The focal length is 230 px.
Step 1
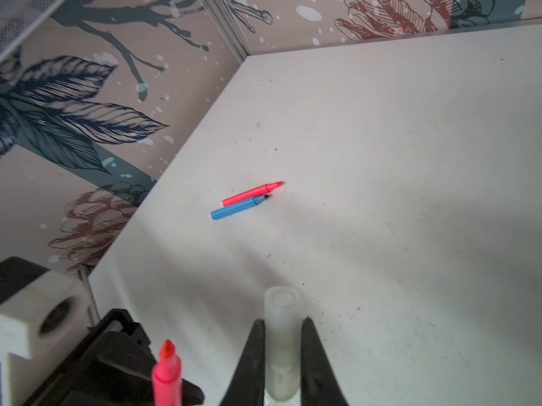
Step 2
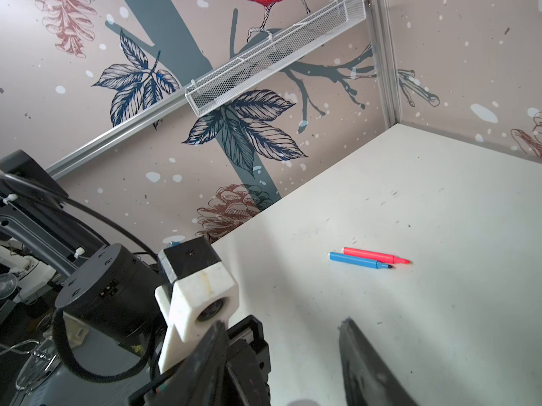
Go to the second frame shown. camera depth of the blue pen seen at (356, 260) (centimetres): 43.1
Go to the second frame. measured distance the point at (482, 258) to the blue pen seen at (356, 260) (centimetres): 19.2
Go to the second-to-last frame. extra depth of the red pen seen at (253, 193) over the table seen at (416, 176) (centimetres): 12.0
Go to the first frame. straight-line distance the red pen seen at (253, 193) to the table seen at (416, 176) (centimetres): 24.2
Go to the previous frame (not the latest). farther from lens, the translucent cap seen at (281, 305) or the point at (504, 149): point at (504, 149)
